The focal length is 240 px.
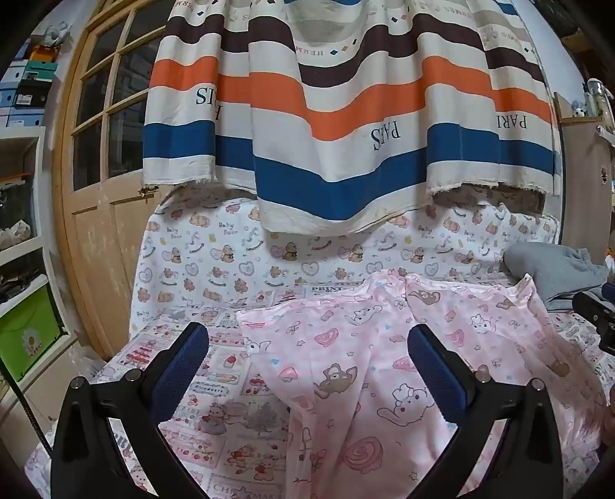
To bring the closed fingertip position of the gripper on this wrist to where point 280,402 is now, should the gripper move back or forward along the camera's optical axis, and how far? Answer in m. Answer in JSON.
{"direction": "forward", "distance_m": 0.049}

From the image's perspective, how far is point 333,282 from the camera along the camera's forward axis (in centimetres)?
43.1

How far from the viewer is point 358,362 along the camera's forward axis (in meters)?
0.222

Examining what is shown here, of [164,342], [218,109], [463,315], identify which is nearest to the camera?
[164,342]

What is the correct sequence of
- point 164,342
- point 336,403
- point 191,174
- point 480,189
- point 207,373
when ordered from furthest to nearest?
1. point 480,189
2. point 191,174
3. point 164,342
4. point 207,373
5. point 336,403

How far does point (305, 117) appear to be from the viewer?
0.306 meters

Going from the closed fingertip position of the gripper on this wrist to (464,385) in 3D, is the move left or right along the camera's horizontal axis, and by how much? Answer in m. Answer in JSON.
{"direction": "right", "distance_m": 0.052}

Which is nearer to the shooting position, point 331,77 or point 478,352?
point 478,352

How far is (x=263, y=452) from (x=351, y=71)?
0.539 meters

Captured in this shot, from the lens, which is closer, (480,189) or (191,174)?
(191,174)

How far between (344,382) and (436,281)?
280 millimetres

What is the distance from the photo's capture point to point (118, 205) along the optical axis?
619 mm

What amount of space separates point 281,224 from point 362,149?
0.171 m

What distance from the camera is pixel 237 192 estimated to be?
17.57 inches

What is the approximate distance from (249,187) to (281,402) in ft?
1.264

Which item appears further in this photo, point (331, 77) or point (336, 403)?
point (331, 77)

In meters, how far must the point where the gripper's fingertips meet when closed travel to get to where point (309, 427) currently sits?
0.103

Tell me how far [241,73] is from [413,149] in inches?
14.71

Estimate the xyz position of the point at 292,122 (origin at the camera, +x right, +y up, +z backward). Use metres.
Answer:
(-0.020, 0.194, -0.302)

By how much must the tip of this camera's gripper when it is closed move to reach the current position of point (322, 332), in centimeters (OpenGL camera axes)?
(2.1, -6.0, -15.0)

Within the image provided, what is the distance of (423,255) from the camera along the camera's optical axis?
44.6 centimetres

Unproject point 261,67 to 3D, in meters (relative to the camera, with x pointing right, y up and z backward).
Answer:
(-0.071, 0.298, -0.279)

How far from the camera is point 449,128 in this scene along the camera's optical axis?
286 mm

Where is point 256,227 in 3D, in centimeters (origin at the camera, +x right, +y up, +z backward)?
(-9.4, 5.4, -43.7)

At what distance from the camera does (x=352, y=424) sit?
0.483ft

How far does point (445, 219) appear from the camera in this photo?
0.420 m

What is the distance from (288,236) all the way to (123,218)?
64.0 cm
